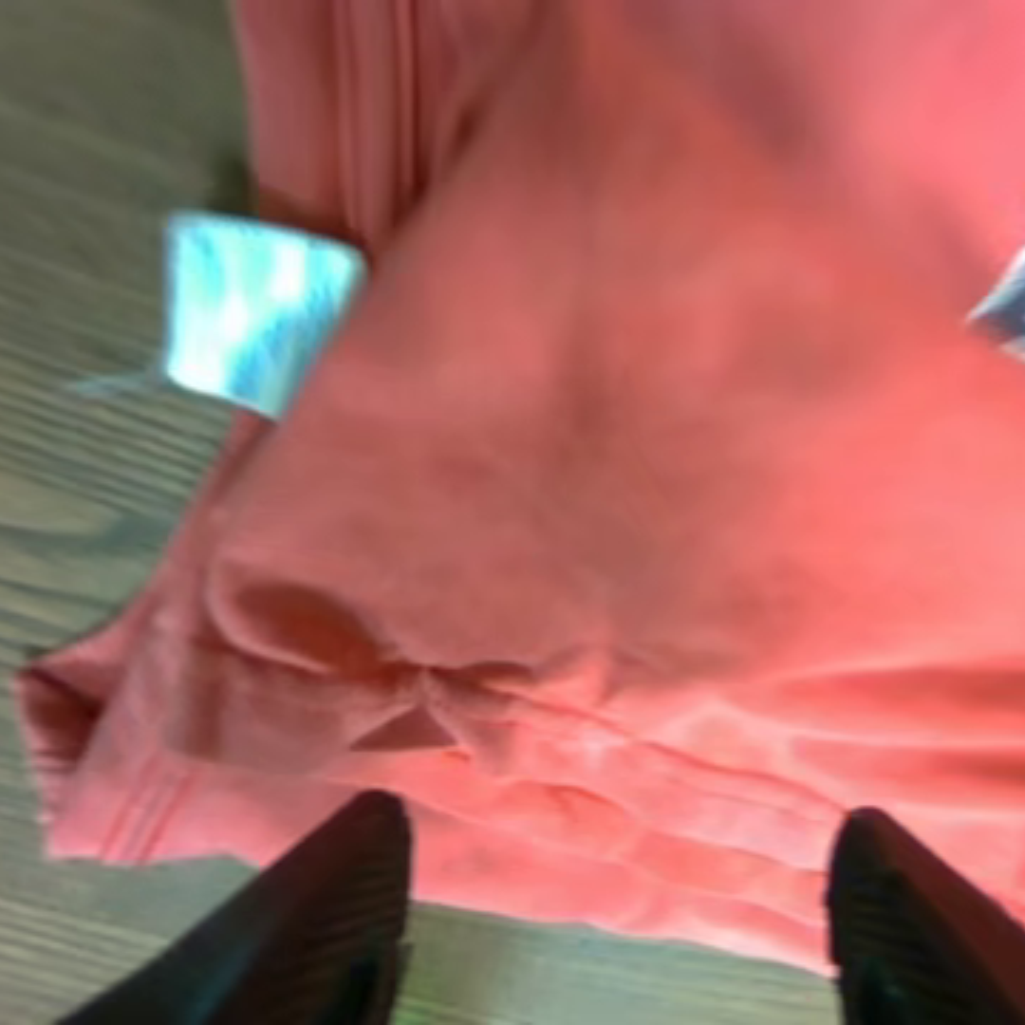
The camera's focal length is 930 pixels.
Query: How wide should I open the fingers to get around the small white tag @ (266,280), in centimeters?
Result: 2.4 cm.
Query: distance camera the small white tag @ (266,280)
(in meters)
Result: 0.141 m.
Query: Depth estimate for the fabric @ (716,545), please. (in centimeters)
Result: 16.5 cm.
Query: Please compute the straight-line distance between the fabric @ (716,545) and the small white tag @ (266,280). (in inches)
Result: 3.4 in.
